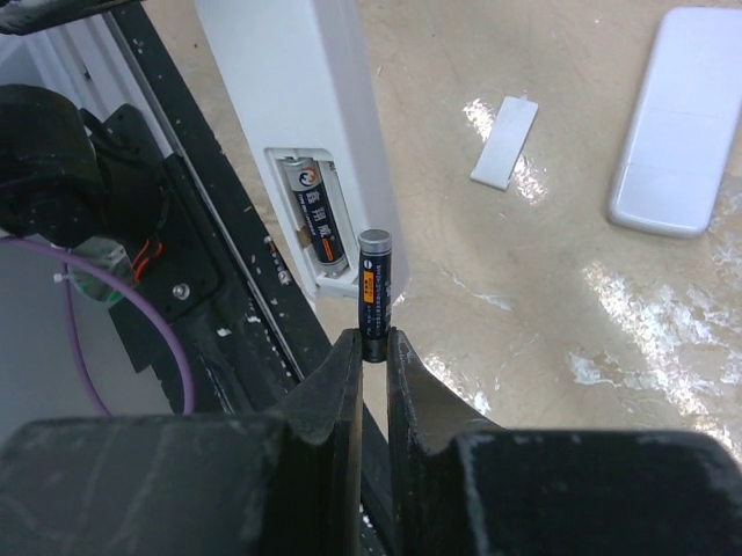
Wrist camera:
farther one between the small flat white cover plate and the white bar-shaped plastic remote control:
the small flat white cover plate
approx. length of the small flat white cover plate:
6.2 centimetres
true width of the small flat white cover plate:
2.4 centimetres
